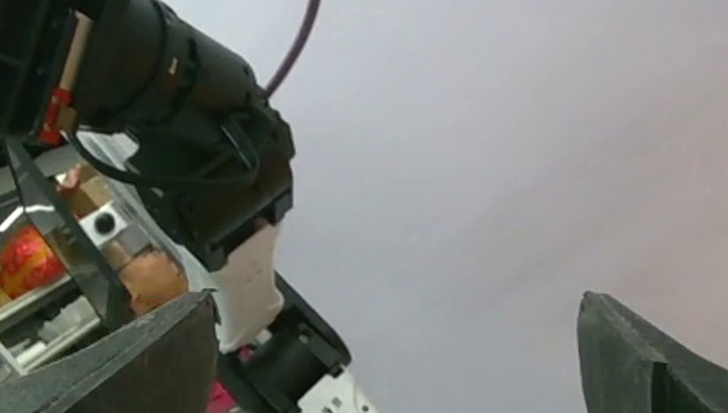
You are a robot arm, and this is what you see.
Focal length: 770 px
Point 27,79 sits 11 in from the camera.
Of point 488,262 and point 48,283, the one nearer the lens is point 488,262.
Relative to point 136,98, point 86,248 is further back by 18 in.
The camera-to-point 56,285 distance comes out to 168 in.
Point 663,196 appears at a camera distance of 29 in.
